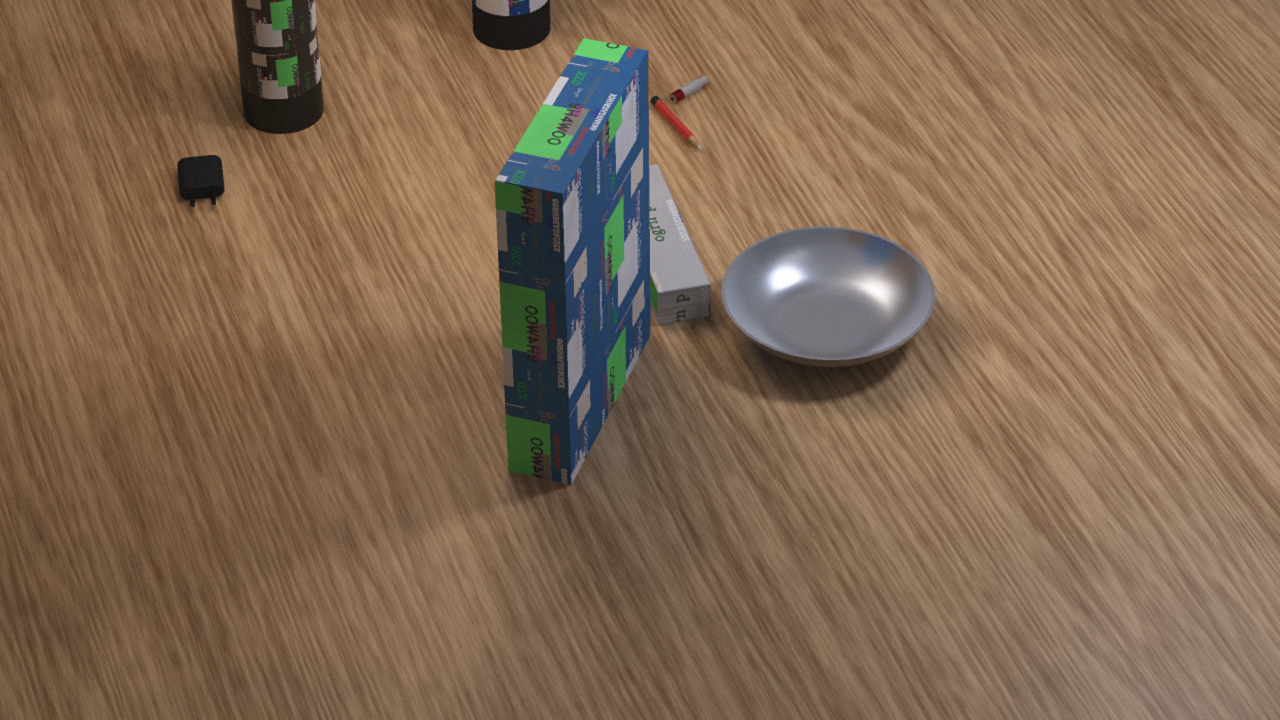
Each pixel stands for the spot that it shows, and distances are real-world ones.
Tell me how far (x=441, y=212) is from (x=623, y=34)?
0.33 m

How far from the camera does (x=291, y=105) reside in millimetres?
2944

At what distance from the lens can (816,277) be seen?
2777 mm

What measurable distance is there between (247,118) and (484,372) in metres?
0.43

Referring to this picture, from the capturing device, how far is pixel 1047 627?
2.46 metres

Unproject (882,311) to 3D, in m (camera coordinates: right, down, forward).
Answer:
(0.210, -0.042, 2.746)

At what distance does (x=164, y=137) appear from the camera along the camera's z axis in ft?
9.71

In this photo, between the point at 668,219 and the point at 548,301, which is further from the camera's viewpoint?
the point at 668,219

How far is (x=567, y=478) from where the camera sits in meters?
2.58

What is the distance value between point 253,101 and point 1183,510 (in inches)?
37.85

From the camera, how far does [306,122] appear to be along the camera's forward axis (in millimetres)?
2965

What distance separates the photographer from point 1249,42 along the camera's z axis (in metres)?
3.06

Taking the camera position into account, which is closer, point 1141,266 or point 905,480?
point 905,480

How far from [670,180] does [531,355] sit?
440 mm

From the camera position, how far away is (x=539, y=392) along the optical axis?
2531 millimetres

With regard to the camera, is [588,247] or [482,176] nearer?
[588,247]

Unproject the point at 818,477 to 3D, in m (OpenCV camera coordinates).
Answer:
(0.146, 0.096, 2.590)
